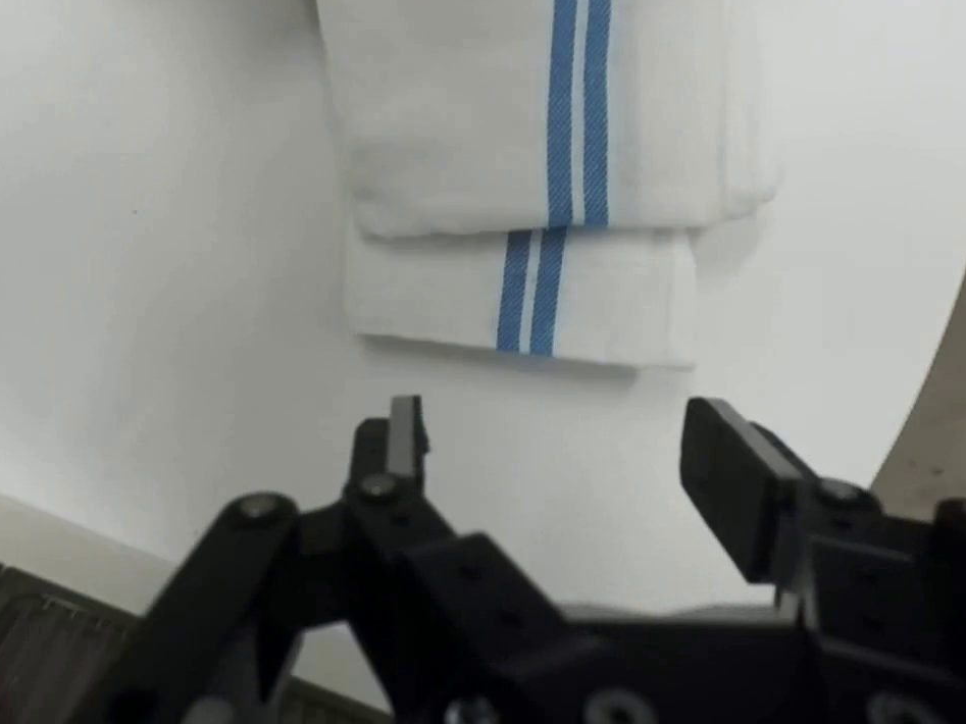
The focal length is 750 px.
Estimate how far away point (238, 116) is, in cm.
33.6
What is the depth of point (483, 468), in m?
0.396
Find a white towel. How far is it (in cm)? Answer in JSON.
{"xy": [552, 108], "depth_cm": 29.2}
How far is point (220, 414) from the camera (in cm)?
37.5
